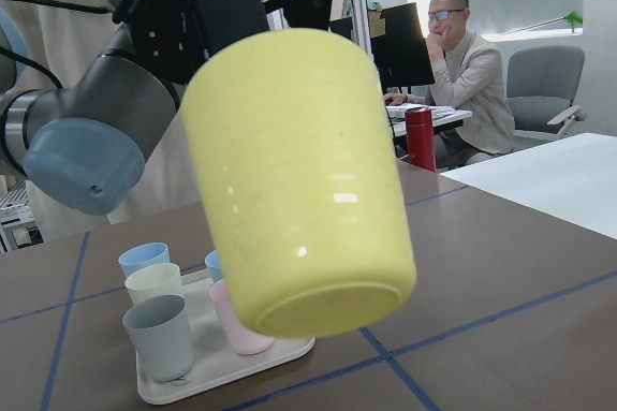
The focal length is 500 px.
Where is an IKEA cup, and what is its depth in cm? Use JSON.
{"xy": [284, 111], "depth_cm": 16.3}
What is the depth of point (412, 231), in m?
0.864
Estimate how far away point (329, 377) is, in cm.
55.2
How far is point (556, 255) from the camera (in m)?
0.695
